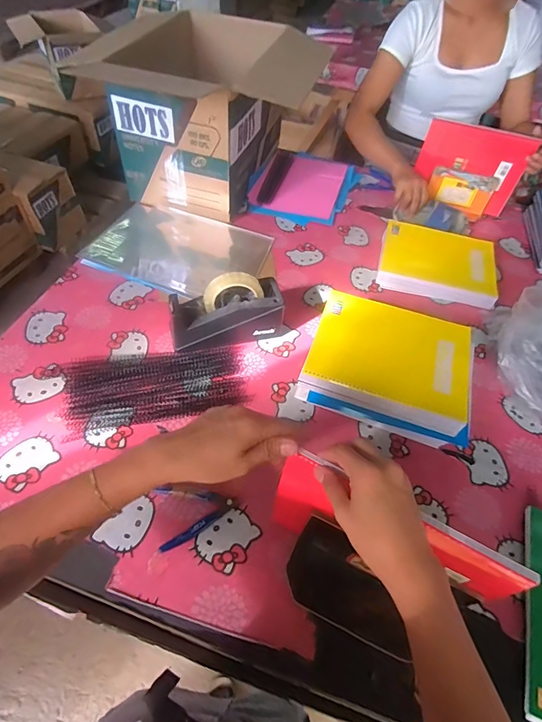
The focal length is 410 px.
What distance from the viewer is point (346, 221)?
105.9cm

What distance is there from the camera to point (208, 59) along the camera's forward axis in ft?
3.85

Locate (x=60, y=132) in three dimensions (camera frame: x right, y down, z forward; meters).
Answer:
(-1.216, -1.324, 2.351)

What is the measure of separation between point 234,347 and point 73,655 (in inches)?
44.34

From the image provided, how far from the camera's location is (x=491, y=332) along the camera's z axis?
2.681 ft

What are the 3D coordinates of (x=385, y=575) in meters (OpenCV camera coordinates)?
(0.094, 0.175, 0.332)

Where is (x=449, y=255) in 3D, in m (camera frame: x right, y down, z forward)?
(0.409, -0.242, 0.930)

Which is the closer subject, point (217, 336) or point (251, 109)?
point (217, 336)

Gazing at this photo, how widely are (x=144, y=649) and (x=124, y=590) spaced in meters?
0.96

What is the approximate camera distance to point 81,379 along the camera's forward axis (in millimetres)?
696

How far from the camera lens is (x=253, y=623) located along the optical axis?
50.4 centimetres

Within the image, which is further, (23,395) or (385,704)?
(23,395)

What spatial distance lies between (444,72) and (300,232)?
0.62 meters

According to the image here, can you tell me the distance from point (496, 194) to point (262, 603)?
1102 mm

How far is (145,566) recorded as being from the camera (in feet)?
1.75

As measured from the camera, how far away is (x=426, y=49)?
1.07 metres

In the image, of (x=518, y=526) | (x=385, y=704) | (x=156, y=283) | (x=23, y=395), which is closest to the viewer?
(x=385, y=704)

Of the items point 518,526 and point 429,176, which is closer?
point 518,526

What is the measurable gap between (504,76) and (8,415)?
4.774 ft

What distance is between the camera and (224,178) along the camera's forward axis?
2.990ft

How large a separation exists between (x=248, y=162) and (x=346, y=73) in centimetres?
132.6

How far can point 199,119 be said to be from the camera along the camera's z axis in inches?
32.89

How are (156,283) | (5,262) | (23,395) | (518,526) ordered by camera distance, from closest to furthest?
(518,526) → (23,395) → (156,283) → (5,262)
